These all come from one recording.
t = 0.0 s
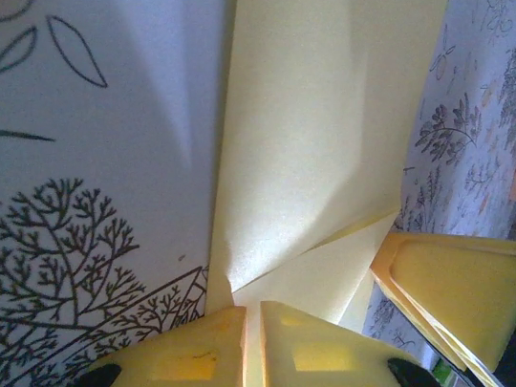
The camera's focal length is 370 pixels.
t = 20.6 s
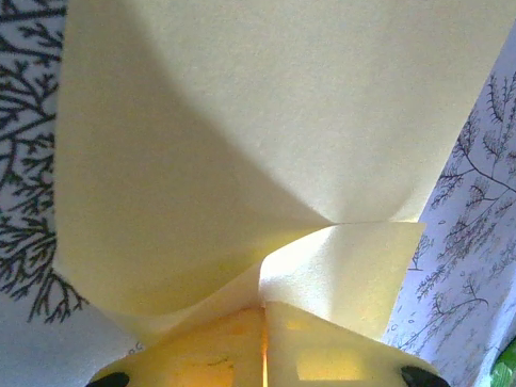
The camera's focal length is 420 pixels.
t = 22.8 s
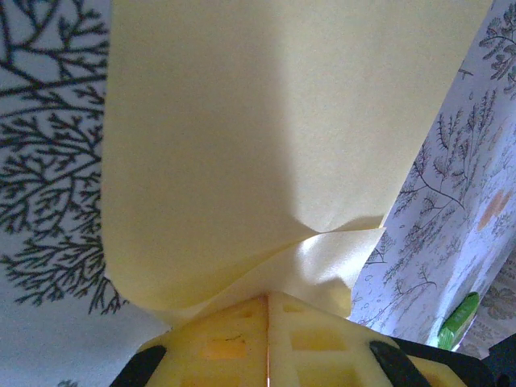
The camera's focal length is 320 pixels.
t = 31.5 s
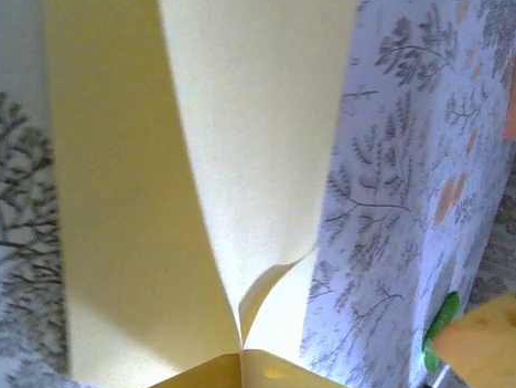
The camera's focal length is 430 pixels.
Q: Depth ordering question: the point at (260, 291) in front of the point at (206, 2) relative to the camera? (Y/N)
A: N
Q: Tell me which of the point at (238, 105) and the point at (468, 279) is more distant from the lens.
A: point at (468, 279)
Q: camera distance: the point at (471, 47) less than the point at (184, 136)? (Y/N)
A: N
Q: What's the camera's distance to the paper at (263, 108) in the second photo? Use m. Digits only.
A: 0.067
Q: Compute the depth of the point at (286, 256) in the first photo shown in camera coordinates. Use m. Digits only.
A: 0.102
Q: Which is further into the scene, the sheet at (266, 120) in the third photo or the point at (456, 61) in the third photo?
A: point at (456, 61) in the third photo
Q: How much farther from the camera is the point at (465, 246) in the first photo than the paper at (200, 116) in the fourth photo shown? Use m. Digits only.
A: 0.028
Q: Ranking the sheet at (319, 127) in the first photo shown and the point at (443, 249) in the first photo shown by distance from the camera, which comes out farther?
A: point at (443, 249) in the first photo shown
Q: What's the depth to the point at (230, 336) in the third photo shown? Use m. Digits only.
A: 0.069
